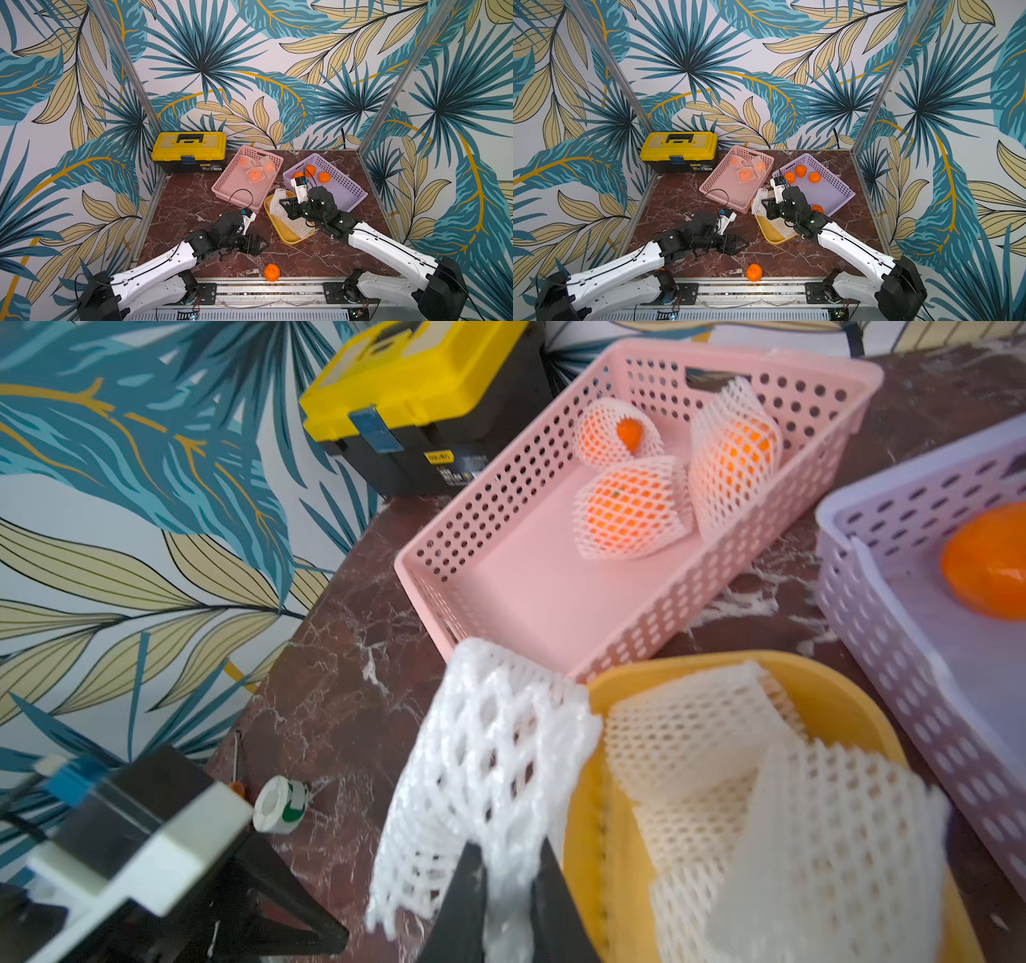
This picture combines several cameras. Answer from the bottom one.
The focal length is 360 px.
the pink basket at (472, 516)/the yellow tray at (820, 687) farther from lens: the pink basket
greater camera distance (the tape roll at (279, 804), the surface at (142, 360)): the surface at (142, 360)
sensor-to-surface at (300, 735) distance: 474 mm
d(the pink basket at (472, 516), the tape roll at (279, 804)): 368 mm
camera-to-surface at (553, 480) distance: 444 mm
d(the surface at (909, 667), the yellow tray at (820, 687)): 40 mm
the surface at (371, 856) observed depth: 343 mm
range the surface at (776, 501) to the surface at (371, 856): 440 mm
